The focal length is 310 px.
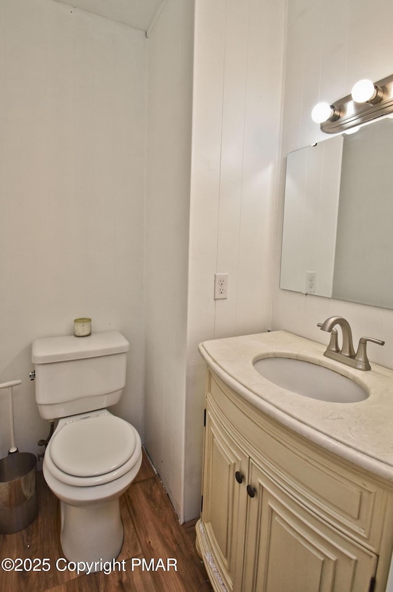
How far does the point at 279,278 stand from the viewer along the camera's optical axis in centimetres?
148

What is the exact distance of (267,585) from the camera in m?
0.82

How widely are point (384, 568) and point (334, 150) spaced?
4.09 feet

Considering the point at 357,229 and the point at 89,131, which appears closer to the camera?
the point at 357,229

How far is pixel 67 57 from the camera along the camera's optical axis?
1.55 meters

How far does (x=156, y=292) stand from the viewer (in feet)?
5.54

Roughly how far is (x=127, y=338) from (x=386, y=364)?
4.48 feet

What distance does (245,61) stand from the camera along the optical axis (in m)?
1.31

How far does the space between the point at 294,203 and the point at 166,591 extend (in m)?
1.64

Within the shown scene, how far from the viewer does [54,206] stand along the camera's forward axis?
160 centimetres

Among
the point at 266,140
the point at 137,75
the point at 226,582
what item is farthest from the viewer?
the point at 137,75

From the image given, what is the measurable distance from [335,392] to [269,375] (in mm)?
228

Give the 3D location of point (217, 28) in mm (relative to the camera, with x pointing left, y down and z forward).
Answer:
(-85, -1068, 1220)

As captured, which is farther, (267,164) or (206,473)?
(267,164)

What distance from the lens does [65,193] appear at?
162 cm

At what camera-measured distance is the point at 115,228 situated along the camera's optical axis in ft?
5.80

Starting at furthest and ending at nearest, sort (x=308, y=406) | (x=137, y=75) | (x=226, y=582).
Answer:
(x=137, y=75)
(x=226, y=582)
(x=308, y=406)

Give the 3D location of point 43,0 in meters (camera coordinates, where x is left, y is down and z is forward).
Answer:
(0.74, -1.43, 1.47)

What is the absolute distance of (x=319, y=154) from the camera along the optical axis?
124 cm

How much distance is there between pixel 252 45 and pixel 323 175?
0.66 metres

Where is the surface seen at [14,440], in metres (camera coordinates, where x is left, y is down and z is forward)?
(0.94, 0.75, 1.58)

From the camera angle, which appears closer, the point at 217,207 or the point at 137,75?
the point at 217,207

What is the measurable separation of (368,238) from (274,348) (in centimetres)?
52
